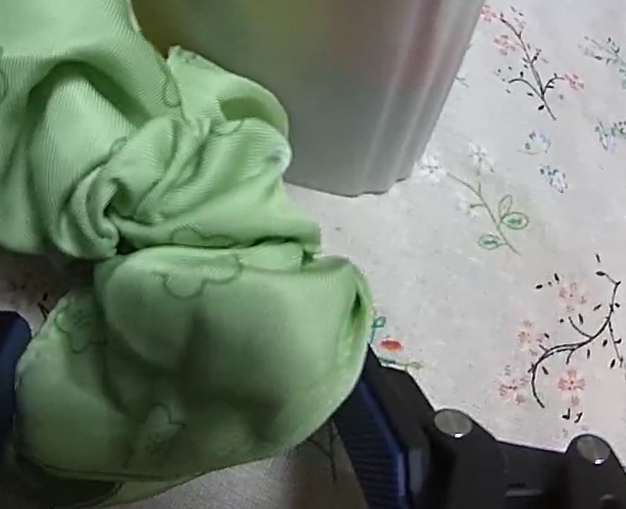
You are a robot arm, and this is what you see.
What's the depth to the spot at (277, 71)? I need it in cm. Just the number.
11.4
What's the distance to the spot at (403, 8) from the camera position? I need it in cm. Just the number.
9.3
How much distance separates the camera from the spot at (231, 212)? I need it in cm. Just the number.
7.6
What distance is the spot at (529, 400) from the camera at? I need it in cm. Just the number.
13.3
